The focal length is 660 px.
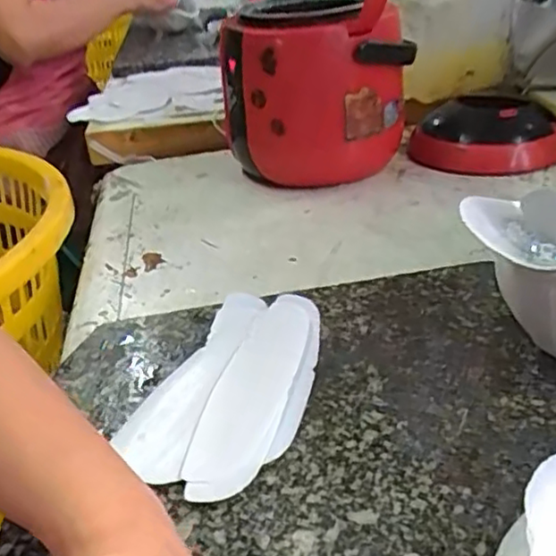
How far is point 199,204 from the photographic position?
0.67 m

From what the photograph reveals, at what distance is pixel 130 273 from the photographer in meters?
0.56

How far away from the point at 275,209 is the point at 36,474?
1.379ft

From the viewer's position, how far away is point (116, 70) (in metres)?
1.02

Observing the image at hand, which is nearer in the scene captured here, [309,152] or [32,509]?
[32,509]

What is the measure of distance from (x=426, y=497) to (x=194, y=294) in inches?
10.44

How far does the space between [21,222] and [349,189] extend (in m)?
0.37

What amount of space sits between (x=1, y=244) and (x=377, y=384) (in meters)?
0.56

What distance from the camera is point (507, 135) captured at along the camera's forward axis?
65.9cm

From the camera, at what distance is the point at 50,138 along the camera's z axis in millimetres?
1096

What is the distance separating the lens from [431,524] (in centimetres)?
29.2

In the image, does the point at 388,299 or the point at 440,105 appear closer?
the point at 388,299

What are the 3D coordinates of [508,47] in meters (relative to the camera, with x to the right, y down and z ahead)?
(0.251, -0.251, 0.735)

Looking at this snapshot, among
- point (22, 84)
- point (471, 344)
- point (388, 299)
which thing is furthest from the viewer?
point (22, 84)

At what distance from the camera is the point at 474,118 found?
0.68m

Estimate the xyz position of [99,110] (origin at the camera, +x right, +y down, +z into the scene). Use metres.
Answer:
(-0.223, -0.209, 0.831)

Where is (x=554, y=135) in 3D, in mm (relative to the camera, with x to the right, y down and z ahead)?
(275, -141, 664)

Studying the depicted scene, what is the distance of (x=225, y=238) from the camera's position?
23.29 inches

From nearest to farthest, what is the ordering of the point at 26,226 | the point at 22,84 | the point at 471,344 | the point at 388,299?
the point at 471,344 → the point at 388,299 → the point at 26,226 → the point at 22,84

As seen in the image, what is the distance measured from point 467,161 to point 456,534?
453mm

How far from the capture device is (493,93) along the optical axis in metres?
0.73

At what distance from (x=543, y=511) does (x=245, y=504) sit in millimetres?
132

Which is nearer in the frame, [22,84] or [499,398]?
[499,398]
